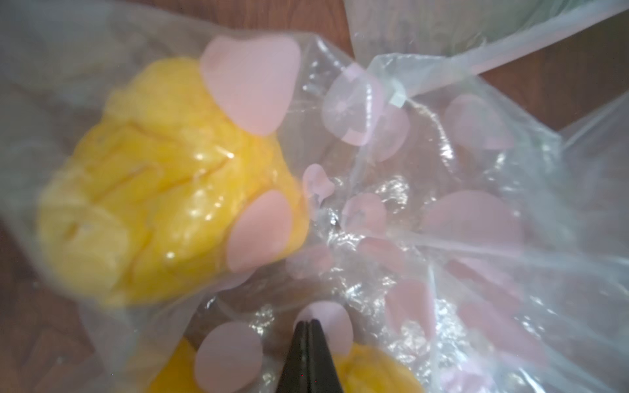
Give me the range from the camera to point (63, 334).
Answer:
9.6 centimeters
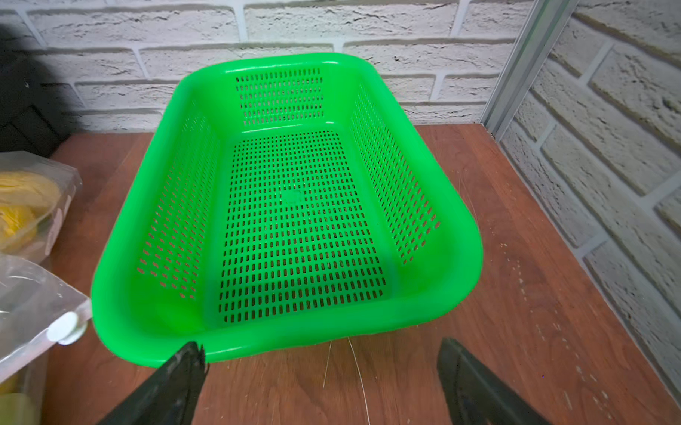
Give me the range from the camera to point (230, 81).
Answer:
32.2 centimeters
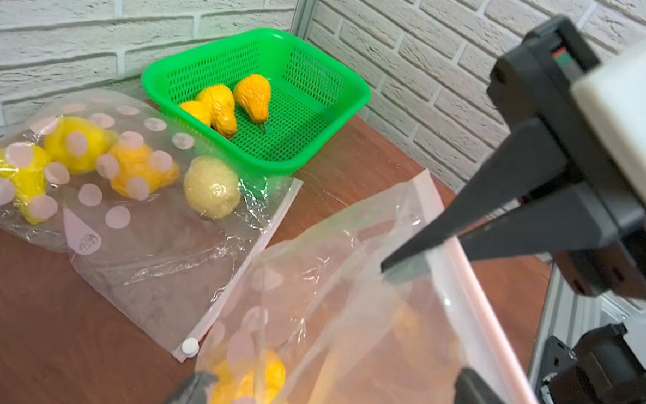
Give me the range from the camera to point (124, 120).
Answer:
46.1 centimeters
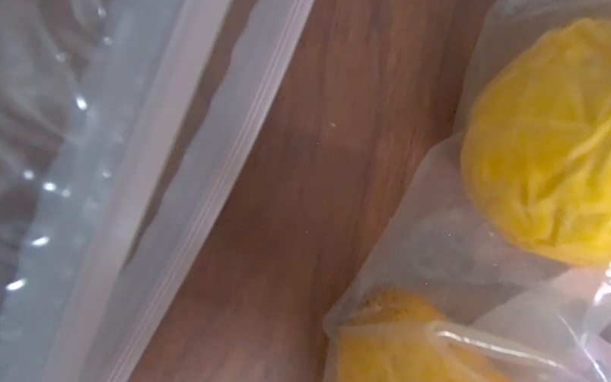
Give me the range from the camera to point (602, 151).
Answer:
10.4 centimeters
